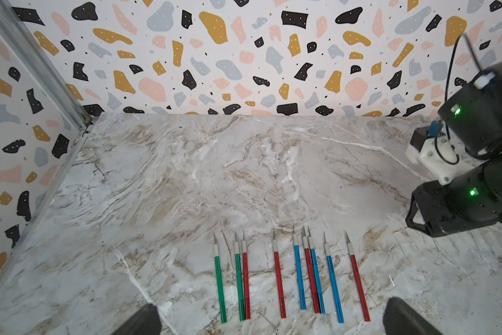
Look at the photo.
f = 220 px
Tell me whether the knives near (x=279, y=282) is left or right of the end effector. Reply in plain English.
The lateral correction needed for the knives near (x=279, y=282) is to the right.
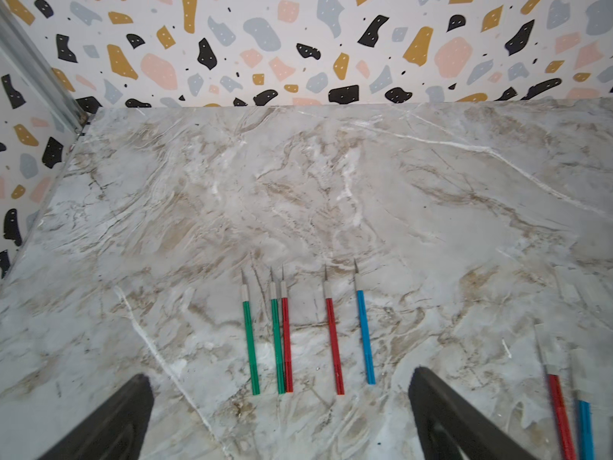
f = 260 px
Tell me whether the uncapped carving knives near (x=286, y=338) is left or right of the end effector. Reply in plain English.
The lateral correction needed for the uncapped carving knives near (x=286, y=338) is to the right.
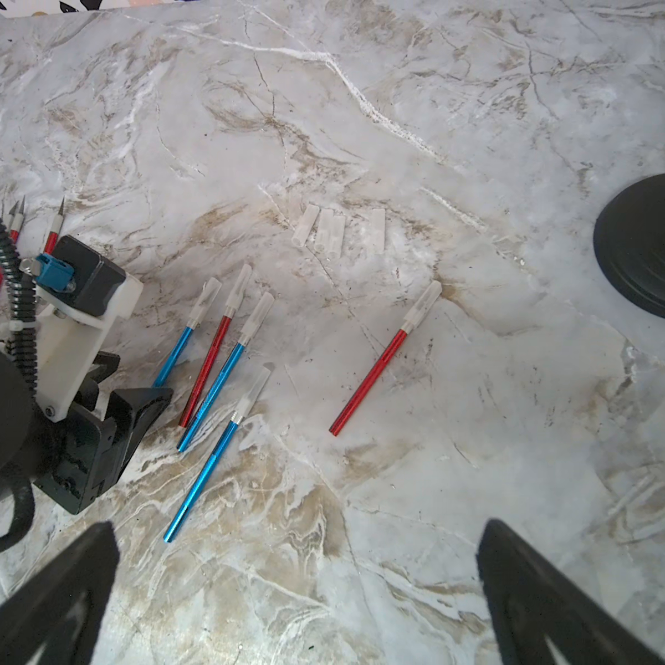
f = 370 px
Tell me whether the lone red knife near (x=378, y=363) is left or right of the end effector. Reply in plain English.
The lateral correction needed for the lone red knife near (x=378, y=363) is to the right.
